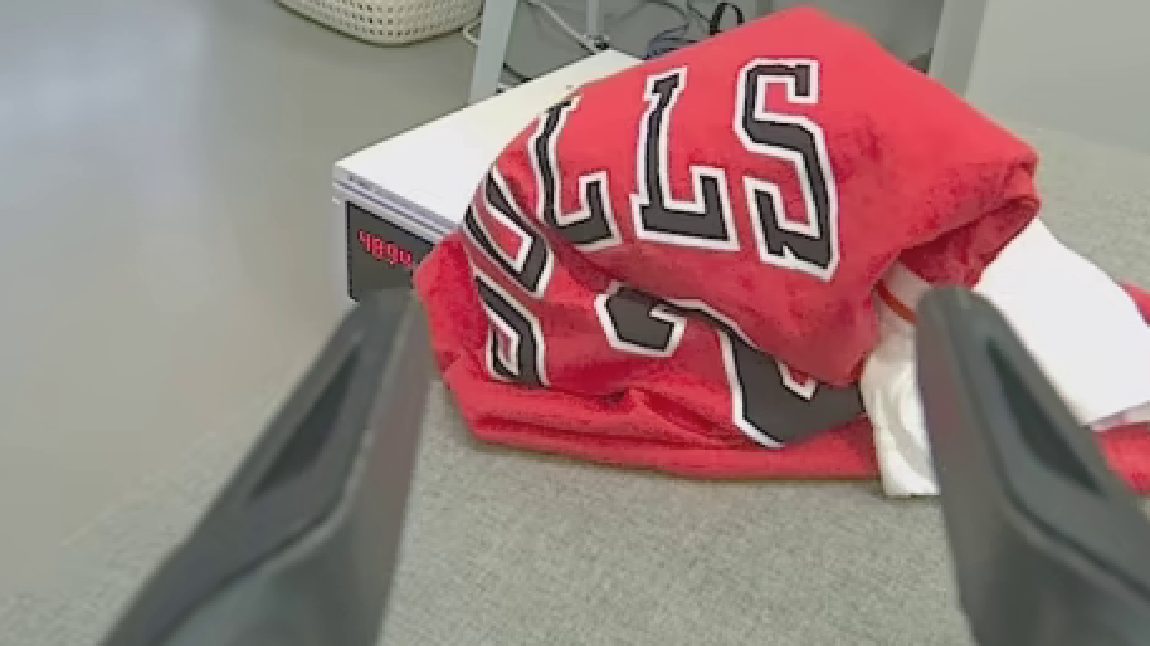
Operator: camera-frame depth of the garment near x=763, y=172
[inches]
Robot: ~12.0 inches
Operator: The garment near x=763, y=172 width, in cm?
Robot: ~10.9 centimetres
